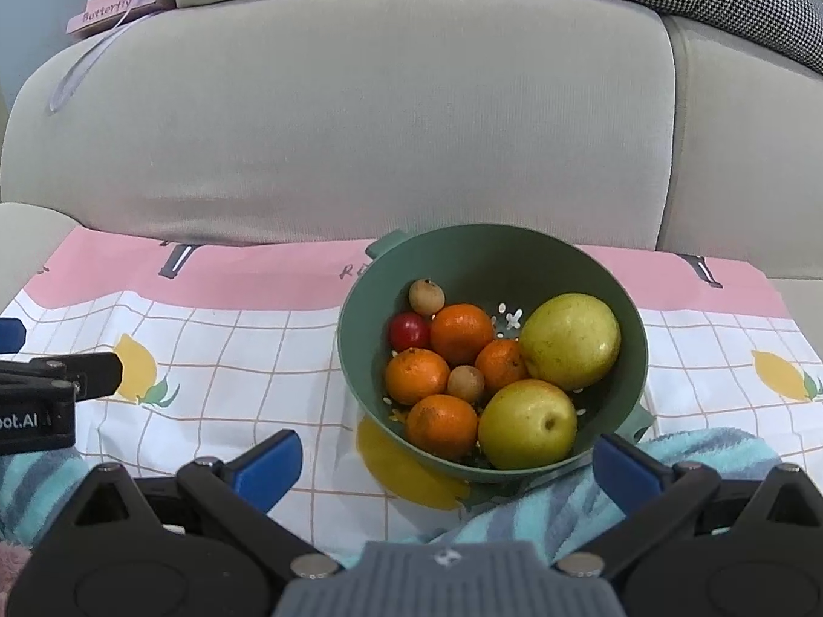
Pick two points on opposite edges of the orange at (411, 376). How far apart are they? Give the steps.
Real size ≈ 4.3 cm
Edge pixels: (385, 387), (445, 362)
Apparent size = √((445 - 385)² + (387 - 362)²) = 65 px
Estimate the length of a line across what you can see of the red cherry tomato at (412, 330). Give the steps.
Real size ≈ 2.9 cm
Edge pixels: (388, 334), (428, 328)
Apparent size = √((428 - 388)² + (334 - 328)²) = 40 px
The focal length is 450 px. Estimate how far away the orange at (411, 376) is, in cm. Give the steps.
Depth = focal length × real size / apparent size = 450 × 4.3 / 65 = 29.8 cm
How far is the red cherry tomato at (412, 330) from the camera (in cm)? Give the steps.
Depth = focal length × real size / apparent size = 450 × 2.9 / 40 = 32.6 cm
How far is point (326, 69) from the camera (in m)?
0.332
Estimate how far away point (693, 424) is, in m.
0.312
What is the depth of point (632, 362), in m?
0.268
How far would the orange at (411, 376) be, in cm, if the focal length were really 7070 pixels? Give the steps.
Depth = focal length × real size / apparent size = 7070 × 4.3 / 65 = 467.7 cm
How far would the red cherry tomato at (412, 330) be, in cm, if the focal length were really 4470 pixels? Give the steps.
Depth = focal length × real size / apparent size = 4470 × 2.9 / 40 = 324.1 cm
